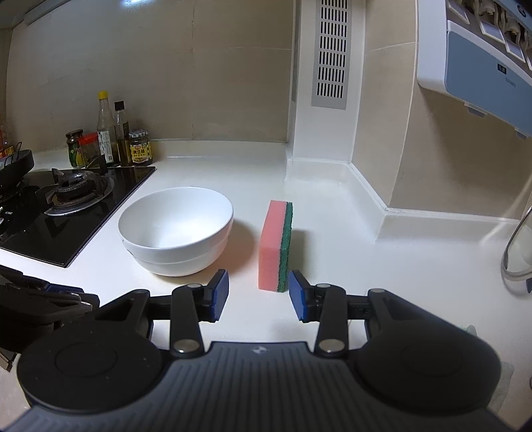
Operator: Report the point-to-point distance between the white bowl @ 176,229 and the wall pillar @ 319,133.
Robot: 37.9 centimetres
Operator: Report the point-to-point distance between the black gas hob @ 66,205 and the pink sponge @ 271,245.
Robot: 46.8 centimetres
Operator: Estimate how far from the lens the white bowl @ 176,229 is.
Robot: 38.4 centimetres
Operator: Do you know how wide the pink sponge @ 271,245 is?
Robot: 3.4 centimetres
